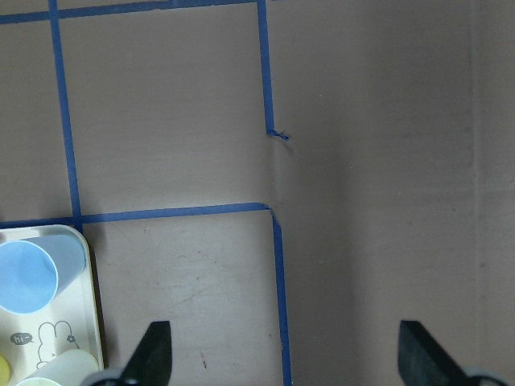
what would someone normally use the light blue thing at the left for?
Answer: It's a cup, so it's normally used for drinking.
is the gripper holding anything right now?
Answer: No, the jaws are open with nothing between them.
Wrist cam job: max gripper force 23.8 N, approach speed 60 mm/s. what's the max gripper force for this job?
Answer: The max gripper force is 23.8 N.
Which way, and how far, should the hand shift sideways to be centered on the blue cup @ (29, 274)?
Answer: Roughly 27.9 cm left.
How far must the jaws travel forward to reach the level of the blue cup @ (29, 274)?
Answer: Around 26.4 cm to go.
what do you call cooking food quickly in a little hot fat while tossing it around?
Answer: Sautéing
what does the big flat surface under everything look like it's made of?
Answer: Brown cardboard, by the look of it
